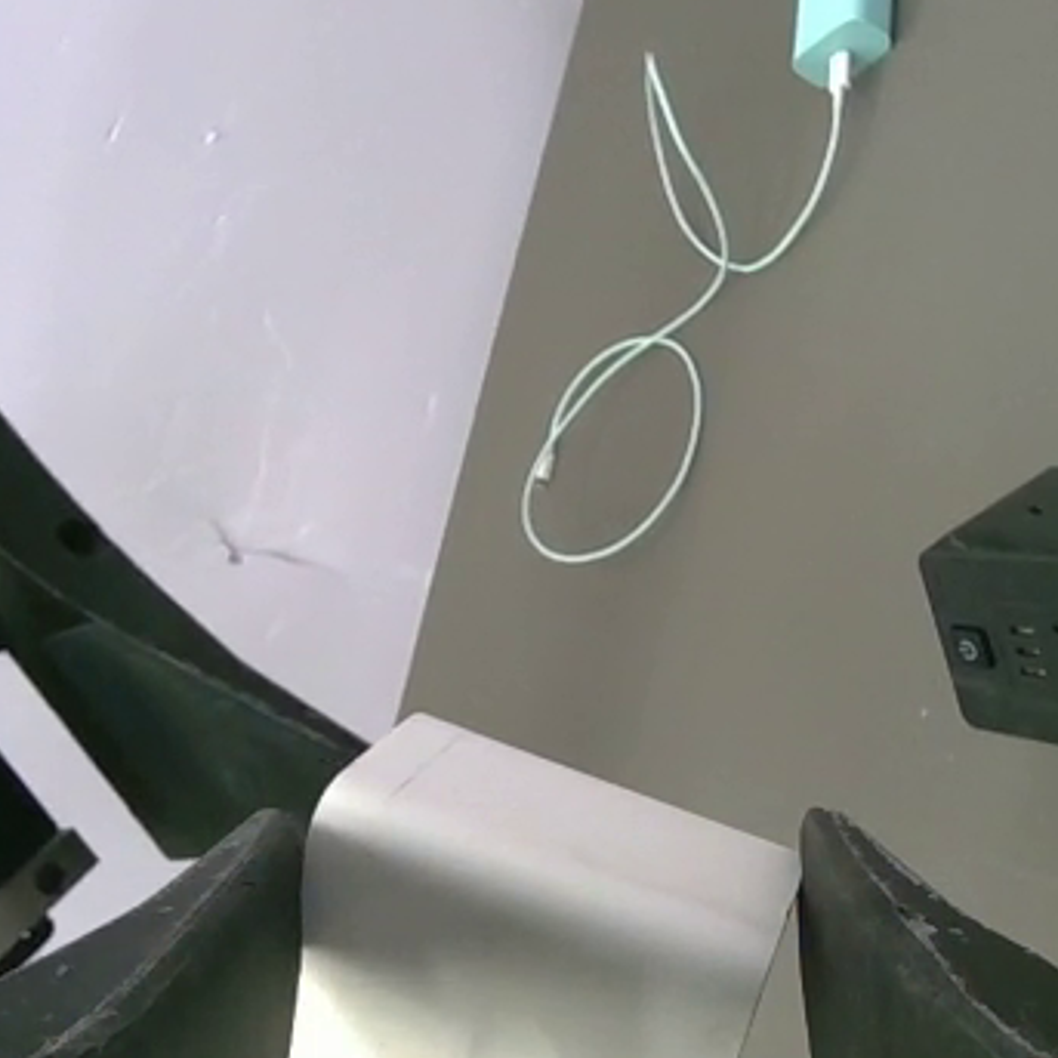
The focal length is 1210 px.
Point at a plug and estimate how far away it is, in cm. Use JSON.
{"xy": [846, 10], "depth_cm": 51.6}
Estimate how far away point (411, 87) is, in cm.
82.9
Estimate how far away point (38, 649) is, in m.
0.205
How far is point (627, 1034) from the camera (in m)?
0.135
